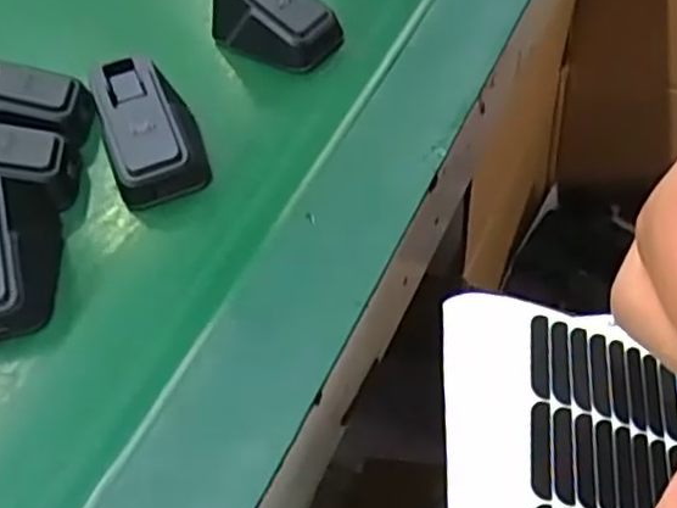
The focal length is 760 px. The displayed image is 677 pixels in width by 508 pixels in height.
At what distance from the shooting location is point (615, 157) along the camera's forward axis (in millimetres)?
984

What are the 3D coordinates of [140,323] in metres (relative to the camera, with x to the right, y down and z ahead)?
(-0.083, 0.031, 0.342)

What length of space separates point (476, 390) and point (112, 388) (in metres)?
0.148

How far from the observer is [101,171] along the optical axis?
0.406 meters

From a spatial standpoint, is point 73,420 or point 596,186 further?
point 596,186

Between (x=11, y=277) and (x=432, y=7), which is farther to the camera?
(x=432, y=7)

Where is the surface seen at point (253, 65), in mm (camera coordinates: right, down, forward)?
(-44, -103, 442)

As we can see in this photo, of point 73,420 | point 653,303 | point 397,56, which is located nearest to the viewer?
point 653,303

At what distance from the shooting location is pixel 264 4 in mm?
425

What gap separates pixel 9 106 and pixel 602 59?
2.242ft

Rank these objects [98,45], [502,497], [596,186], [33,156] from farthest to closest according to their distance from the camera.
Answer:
[596,186] > [98,45] > [33,156] > [502,497]

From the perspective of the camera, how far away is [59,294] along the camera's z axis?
357 millimetres

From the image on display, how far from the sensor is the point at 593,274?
2.927ft

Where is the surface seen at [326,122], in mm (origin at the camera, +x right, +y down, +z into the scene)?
(-4, -67, 402)

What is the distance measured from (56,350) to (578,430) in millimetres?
216

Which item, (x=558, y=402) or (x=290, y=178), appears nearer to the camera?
(x=558, y=402)

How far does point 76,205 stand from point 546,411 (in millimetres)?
248

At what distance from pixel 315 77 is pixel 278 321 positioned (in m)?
0.161

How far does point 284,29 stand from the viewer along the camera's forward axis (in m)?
0.423

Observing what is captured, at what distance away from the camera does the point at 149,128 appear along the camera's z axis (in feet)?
1.234

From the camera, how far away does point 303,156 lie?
39.1 centimetres

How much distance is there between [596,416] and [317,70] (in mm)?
245

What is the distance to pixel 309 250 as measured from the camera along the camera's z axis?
343 millimetres
